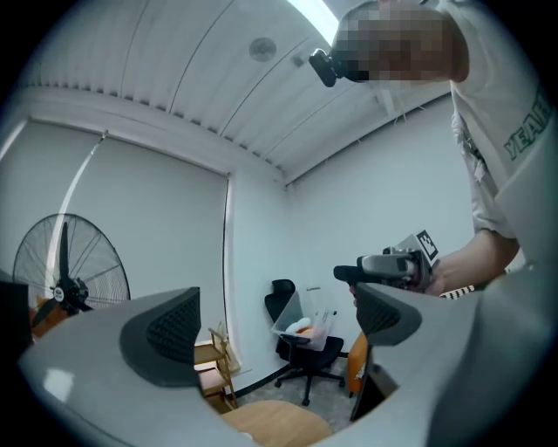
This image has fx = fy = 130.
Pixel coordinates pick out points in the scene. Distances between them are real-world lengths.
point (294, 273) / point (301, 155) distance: 182 centimeters
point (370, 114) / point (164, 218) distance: 278 centimeters
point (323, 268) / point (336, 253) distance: 28 centimeters
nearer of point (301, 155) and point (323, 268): point (323, 268)
